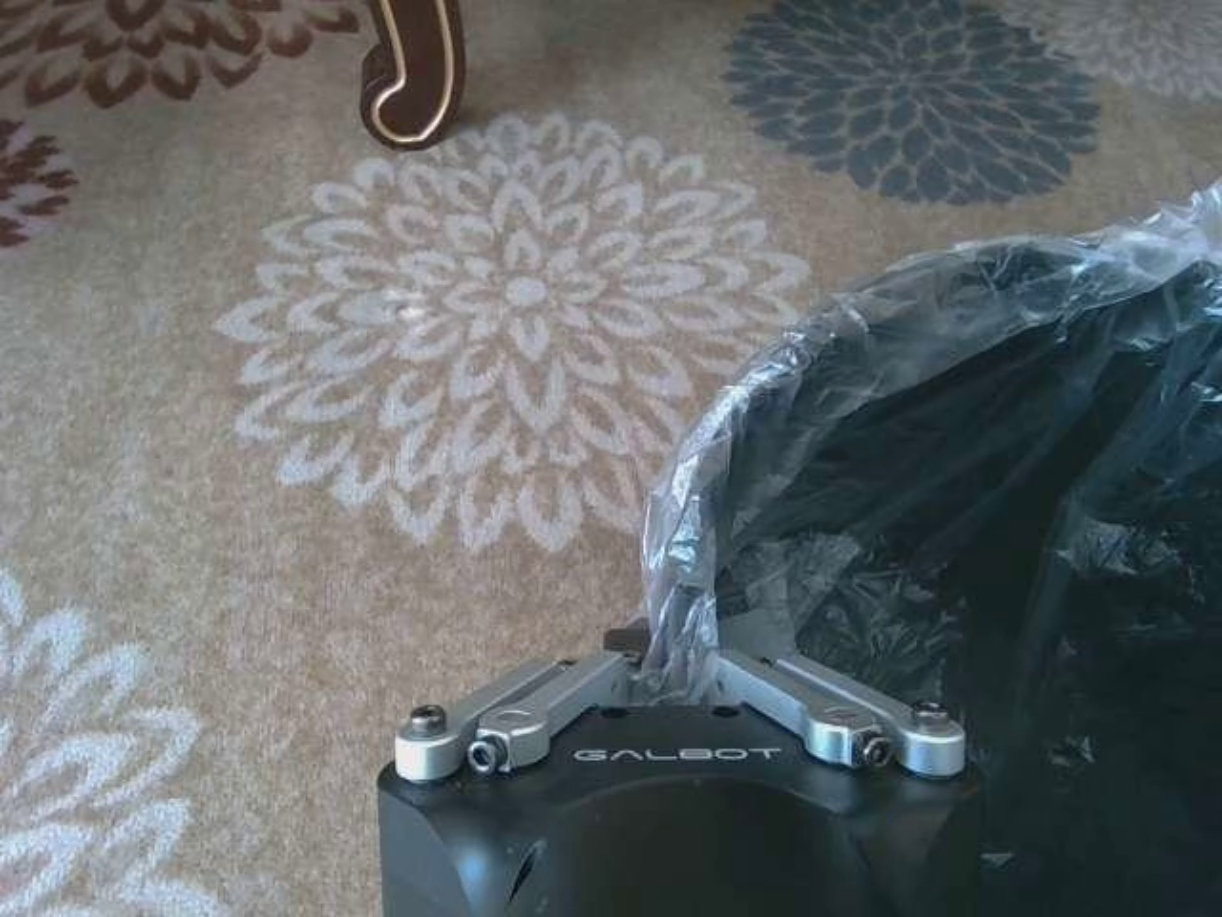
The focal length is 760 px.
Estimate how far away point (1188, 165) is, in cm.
70.5
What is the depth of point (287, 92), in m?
0.709
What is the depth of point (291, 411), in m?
0.524
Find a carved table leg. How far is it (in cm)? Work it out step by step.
Location: (413, 75)
Edge pixels: (363, 74), (464, 74)
Span in pixels = 464 − 363 = 101 px
Actual span ≈ 8.9 cm
Distance = focal length × actual span ÷ span in pixels = 760 × 8.9 ÷ 101 = 67.0 cm
